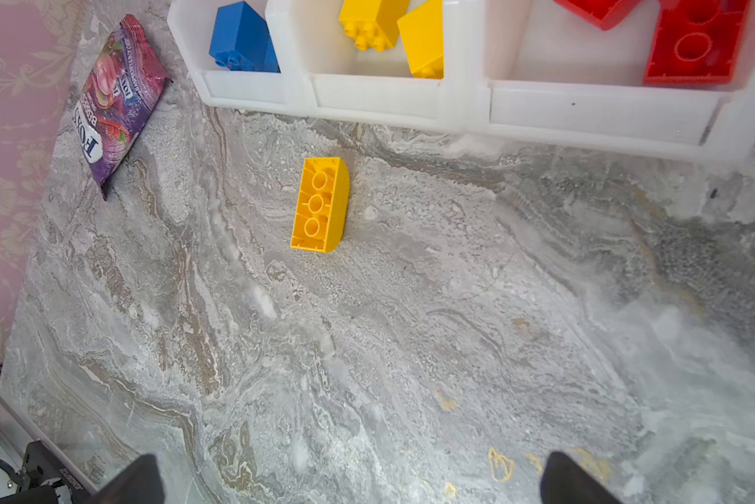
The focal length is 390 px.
With the camera turning rightward, would whatever is at the centre of the current view leave the shot earlier or later than the blue brick at pixel (243, 50)?
later
In the camera's view, which way, right or left, should the blue brick at pixel (243, 50) be pushed to move it toward the gripper?
right
